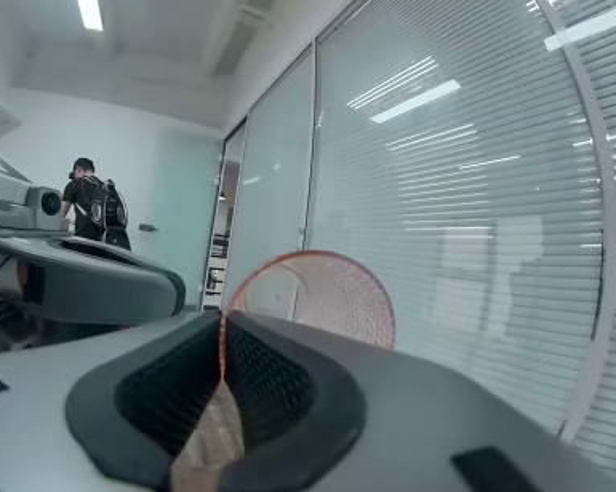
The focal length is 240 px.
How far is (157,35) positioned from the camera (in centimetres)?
187.0

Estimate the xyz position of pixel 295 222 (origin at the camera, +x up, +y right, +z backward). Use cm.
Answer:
(12.4, -6.7, -133.4)

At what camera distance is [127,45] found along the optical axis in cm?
185.5

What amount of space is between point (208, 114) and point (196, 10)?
4.444 feet

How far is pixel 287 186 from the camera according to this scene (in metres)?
1.432

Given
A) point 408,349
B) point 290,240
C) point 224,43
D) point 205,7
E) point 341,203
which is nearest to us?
point 408,349

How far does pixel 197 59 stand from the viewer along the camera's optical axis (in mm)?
2445

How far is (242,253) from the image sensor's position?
74.64 inches

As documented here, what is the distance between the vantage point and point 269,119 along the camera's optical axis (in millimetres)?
1729

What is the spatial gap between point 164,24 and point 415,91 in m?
2.989

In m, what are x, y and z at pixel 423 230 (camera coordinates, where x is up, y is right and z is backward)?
(0.038, 0.356, -0.766)

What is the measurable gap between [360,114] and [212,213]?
240.0 centimetres

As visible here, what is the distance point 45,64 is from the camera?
1.315m

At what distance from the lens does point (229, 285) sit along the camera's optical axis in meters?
2.030

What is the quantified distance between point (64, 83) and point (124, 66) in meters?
0.852

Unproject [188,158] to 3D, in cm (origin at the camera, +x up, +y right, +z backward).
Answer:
(108.7, -147.7, -264.5)

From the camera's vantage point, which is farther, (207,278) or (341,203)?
(207,278)

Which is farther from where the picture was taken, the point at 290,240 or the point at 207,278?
the point at 207,278

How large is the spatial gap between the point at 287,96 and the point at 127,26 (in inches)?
95.99

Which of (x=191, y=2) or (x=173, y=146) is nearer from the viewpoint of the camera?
(x=191, y=2)

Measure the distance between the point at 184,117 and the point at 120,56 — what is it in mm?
1322

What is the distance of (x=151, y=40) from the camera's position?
6.275 feet

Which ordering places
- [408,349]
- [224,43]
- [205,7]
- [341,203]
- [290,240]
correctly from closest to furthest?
[408,349] < [341,203] < [290,240] < [205,7] < [224,43]
